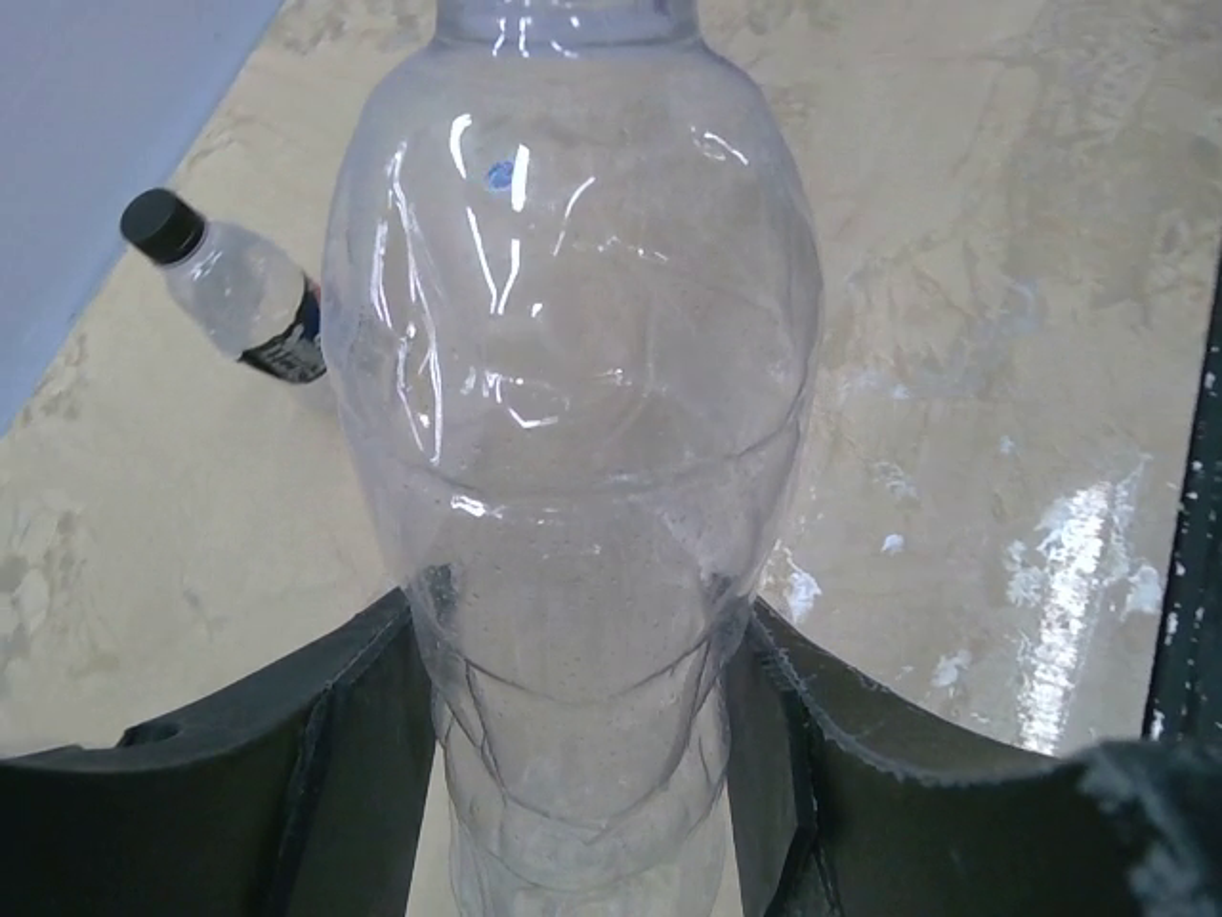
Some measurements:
Q1. What's the distance to the black cap at pixel (159, 224) from the camera position (cm)? Round it. Write numbers in words.
A1. thirty-two centimetres

Q2. What's the distance to the bottle at pixel (231, 277) from the camera position (cm)? Round it. Write numbers in words.
A2. thirty-five centimetres

Q3. Teleop here, how wide is the black cap at pixel (159, 224) so I can set the jaws (cm)? Round it. Write numbers in words.
A3. three centimetres

Q4. Measure the width of the bottle at pixel (231, 277) from the image. In cm, please. Round it. Write numbers in words.
A4. five centimetres

